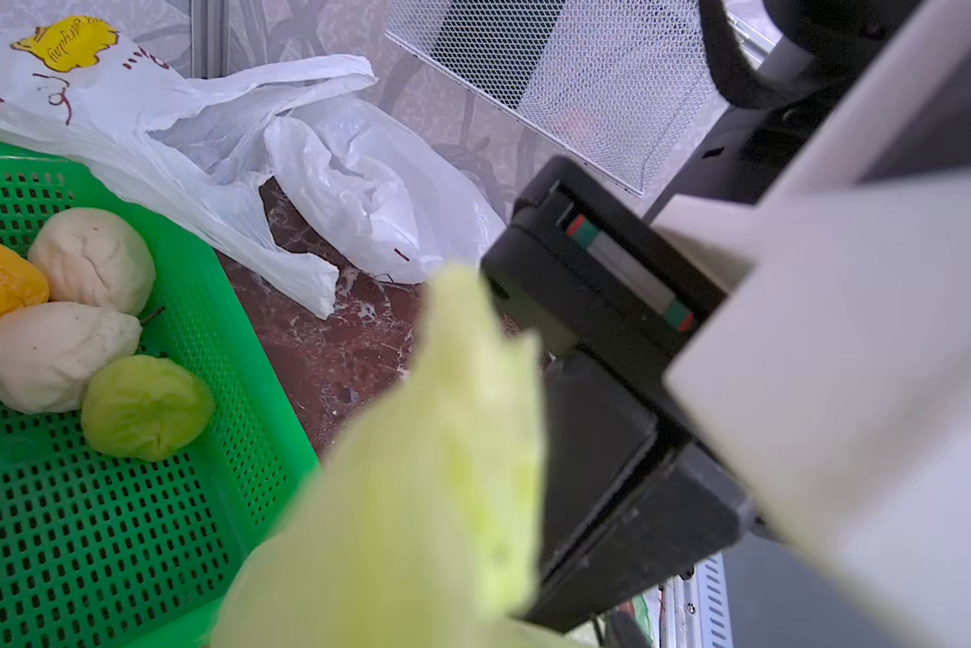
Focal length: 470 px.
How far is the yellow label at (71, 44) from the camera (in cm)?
36.9
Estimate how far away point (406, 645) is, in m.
0.07
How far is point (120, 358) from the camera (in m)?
0.34
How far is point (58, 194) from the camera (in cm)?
37.3
